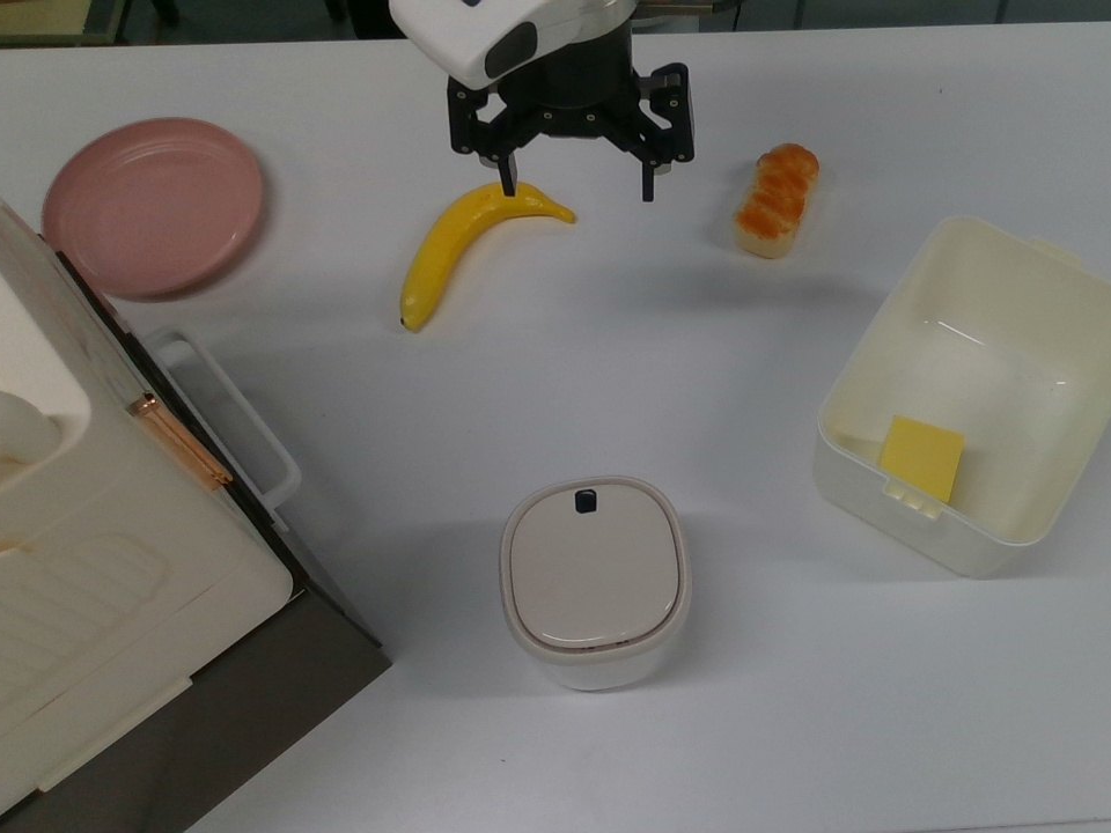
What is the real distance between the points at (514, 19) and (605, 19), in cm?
5.4
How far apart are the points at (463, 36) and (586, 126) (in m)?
0.135
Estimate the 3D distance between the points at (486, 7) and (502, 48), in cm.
1.9
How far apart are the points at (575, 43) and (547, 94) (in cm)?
3.8
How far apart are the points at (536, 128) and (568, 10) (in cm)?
12.6
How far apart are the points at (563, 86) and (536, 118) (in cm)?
5.3
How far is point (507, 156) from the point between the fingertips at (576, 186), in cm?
5.1
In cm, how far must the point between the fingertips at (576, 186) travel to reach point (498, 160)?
6.0
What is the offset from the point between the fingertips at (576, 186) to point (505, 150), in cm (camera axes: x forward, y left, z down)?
-5.0, 3.9, -1.2
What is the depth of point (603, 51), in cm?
55.5
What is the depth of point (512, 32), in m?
0.498
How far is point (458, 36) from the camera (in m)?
0.493
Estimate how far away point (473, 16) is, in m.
0.494
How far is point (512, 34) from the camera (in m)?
0.498
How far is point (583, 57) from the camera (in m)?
0.550
